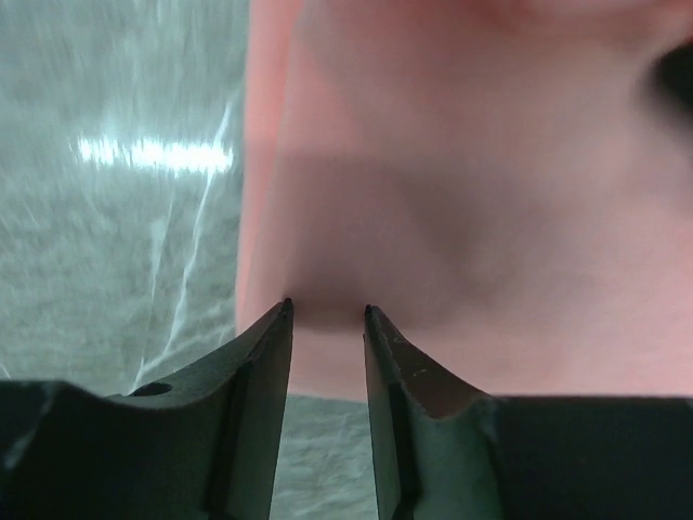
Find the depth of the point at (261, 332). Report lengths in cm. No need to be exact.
Roughly 11cm.

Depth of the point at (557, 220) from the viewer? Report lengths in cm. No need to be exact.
It's about 15cm away.

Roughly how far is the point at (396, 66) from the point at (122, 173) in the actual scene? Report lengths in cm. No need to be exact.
My estimate is 10cm.

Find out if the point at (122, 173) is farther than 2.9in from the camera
Yes

